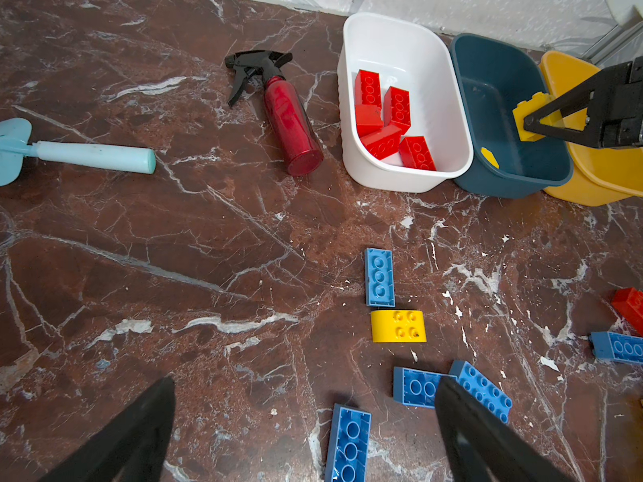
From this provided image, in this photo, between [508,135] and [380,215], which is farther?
[508,135]

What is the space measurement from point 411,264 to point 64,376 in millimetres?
375

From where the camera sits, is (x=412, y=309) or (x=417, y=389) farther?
(x=412, y=309)

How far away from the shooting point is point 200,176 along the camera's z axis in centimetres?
31.5

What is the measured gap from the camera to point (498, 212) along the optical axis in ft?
1.398

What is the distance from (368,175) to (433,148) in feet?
0.461

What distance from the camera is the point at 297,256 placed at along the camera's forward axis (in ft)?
1.041

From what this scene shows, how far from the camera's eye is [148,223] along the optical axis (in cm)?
28.3

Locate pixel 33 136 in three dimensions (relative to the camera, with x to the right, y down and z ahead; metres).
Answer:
(-0.318, -0.108, 0.277)

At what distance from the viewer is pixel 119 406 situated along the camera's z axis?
22.9cm

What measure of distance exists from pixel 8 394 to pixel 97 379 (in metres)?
0.065

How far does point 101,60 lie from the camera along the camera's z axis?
327 millimetres

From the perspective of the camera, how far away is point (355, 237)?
346 millimetres

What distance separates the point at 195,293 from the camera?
0.900 feet

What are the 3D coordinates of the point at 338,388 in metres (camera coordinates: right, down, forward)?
(0.016, 0.144, 0.285)

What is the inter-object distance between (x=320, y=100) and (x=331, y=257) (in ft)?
0.744
